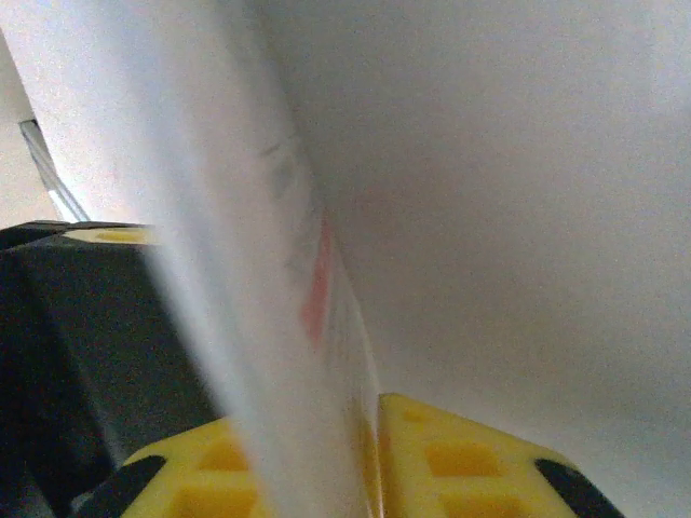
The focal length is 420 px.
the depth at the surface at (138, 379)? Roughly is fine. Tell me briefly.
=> The camera is separated from the surface at (138, 379) by 9 cm.
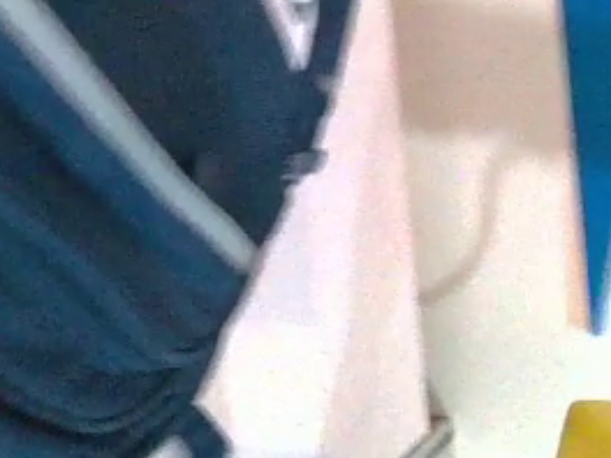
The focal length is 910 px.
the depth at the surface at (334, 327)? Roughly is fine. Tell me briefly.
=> The camera is separated from the surface at (334, 327) by 64 cm.
